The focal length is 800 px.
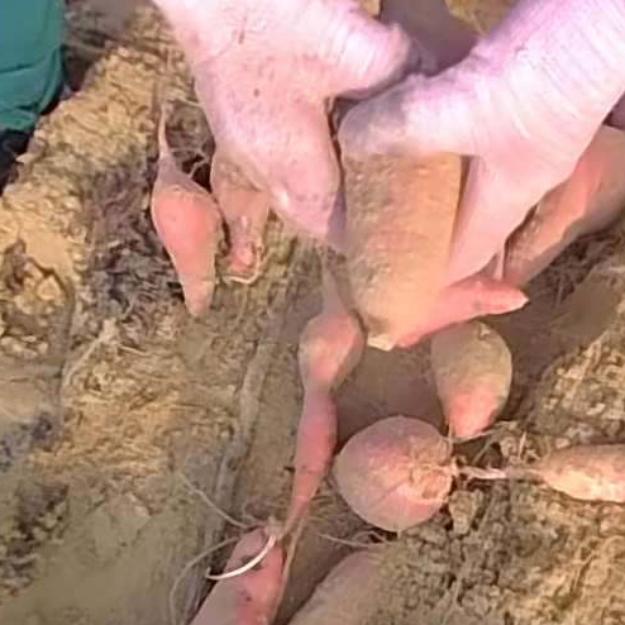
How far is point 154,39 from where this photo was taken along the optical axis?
0.70 metres

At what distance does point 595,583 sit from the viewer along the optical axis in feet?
1.35

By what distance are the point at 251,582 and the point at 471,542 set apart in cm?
12.9

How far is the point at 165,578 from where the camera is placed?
469mm

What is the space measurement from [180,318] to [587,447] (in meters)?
0.28

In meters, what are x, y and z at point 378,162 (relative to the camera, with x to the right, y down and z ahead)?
(0.027, -0.055, 0.324)

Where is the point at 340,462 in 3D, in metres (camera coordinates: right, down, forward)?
(0.017, 0.092, 0.474)

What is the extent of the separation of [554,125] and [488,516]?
233mm

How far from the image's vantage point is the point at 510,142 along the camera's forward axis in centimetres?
31.2

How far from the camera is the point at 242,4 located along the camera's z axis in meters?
0.33

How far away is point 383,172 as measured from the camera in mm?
335

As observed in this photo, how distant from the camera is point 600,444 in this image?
0.44 metres

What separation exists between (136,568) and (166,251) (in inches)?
8.76

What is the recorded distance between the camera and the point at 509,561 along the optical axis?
0.43 meters

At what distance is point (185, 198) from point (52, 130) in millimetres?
136

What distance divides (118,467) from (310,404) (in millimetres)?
129

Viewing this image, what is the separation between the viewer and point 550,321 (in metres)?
0.55

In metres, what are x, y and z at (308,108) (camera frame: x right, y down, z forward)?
(-0.001, -0.077, 0.337)
